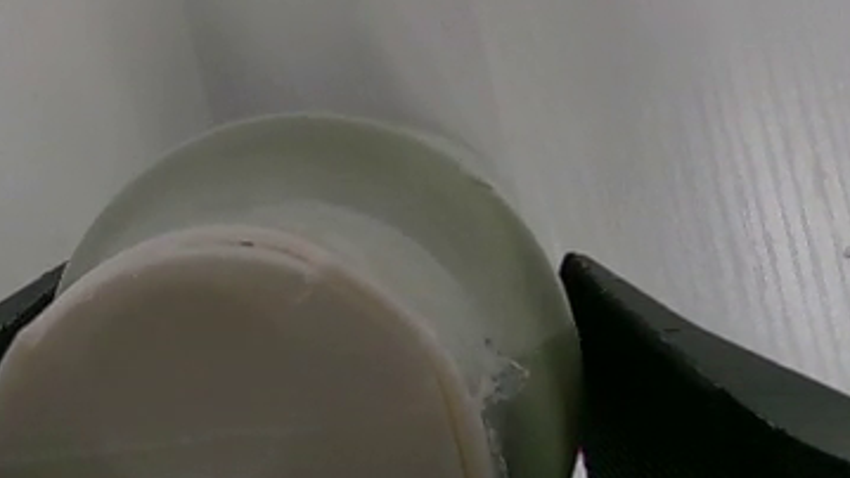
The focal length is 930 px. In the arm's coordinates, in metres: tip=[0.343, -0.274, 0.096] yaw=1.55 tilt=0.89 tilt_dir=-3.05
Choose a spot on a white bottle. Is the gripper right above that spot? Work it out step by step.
White bottle: at (282, 427)
Going straight down, the gripper lands at: (323, 278)
Error right in the picture ~ 0.009 m, after correcting for the viewing angle (in raw pixels, the point is left of the landing spot)
Error up in the picture ~ -0.003 m
Picture right, in the arm's axes = (cos(yaw), sin(yaw)) = (cos(1.55), sin(1.55)) = (0.021, 1.000)
Picture up, in the arm's axes = (-sin(yaw), cos(yaw)) = (-1.000, 0.021)
Move = error right * picture right + error up * picture up = 0.009 * (0.021, 1.000) + (-0.003) * (-1.000, 0.021) = (0.003, 0.009) m
Goal = tip + move = (0.343, -0.274) + (0.003, 0.009) = (0.346, -0.265) m
Length of the move = sqrt(0.003**2 + 0.009**2) = 0.009 m
Lined up (within 0.02 m)? 0.009 < 0.02, so yes
